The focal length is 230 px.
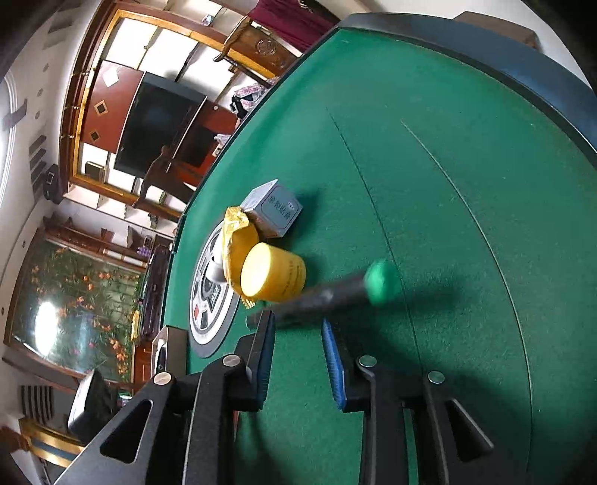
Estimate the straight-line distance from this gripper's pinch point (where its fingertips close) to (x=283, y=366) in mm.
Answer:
57

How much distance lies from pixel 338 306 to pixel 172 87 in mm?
2241

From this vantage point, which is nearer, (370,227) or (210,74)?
(370,227)

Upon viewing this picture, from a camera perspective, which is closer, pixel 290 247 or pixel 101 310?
pixel 290 247

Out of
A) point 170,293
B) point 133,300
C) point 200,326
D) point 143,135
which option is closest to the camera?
point 200,326

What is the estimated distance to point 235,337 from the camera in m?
0.228

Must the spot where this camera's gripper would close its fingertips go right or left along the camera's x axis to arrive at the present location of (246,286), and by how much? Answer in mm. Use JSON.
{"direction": "left", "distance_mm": 38}

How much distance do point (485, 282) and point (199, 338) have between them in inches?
13.62

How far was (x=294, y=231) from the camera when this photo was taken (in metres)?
0.200

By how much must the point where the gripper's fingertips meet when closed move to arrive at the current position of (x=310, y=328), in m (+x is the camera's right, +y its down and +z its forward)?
(0.009, 0.012, 0.023)

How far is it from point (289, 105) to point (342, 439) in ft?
1.384

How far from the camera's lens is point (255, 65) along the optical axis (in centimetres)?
140.6

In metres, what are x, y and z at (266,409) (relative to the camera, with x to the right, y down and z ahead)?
(-0.023, 0.125, 0.159)

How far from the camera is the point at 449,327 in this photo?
0.084m

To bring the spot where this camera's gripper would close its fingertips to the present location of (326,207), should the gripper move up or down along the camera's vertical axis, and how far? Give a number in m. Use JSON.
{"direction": "up", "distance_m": 0.076}

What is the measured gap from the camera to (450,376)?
0.245ft

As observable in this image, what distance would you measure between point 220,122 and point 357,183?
2.262 metres

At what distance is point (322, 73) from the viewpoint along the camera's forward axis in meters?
0.270

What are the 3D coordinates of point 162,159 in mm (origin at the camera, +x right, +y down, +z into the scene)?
(-740, -547, 1042)

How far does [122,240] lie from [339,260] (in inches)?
155.77

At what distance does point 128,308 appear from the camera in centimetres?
254.7

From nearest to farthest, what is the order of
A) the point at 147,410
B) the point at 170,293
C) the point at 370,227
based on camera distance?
the point at 147,410 < the point at 370,227 < the point at 170,293

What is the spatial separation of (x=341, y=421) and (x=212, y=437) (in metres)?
0.096

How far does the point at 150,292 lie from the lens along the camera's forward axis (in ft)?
5.312

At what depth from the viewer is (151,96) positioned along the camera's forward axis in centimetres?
136.6

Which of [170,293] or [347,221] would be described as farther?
[170,293]

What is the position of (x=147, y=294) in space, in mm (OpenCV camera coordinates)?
(-1210, 301, 1593)
